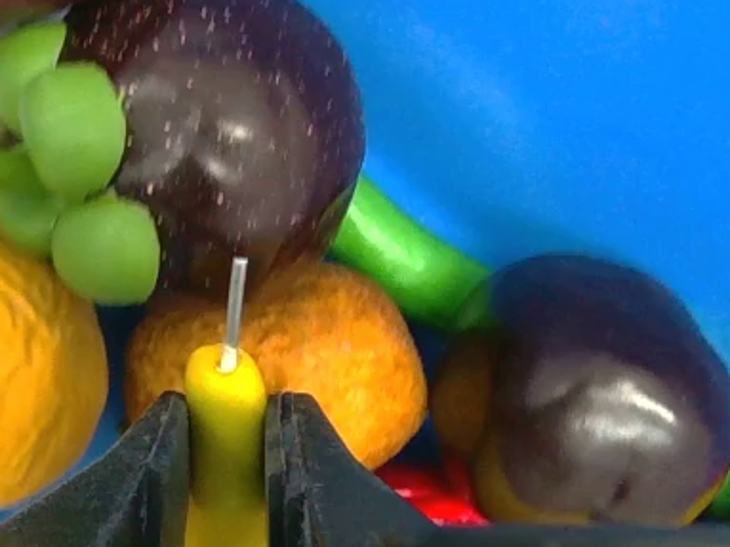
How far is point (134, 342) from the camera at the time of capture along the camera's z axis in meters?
0.170

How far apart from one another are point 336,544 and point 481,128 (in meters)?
0.120

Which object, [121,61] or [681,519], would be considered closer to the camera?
[121,61]

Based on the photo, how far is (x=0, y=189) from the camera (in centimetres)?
13.1

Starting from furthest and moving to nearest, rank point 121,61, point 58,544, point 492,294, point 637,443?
1. point 492,294
2. point 637,443
3. point 121,61
4. point 58,544

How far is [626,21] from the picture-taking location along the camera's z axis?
0.137 meters

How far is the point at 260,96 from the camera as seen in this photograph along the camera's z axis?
0.135 meters

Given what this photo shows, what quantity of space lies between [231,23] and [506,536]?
11.7cm

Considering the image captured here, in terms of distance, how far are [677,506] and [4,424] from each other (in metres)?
0.128

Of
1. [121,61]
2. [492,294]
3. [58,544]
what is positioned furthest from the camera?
[492,294]

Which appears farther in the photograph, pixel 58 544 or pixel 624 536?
pixel 58 544

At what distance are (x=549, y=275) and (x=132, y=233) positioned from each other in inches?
3.60

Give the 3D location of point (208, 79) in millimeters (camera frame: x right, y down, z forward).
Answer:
(-25, -31, 132)

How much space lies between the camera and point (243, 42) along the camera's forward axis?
135 millimetres

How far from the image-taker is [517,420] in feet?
0.535

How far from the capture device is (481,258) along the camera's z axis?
8.46 inches

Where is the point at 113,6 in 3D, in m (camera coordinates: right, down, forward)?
(-0.042, -0.044, 0.136)

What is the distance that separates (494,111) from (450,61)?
0.014 meters

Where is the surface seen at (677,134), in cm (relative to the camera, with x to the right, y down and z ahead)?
(5.4, -2.4, 15.2)

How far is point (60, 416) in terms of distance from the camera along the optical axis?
0.465ft

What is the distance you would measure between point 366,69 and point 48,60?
0.071 metres

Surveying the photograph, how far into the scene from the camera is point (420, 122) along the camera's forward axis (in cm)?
18.9
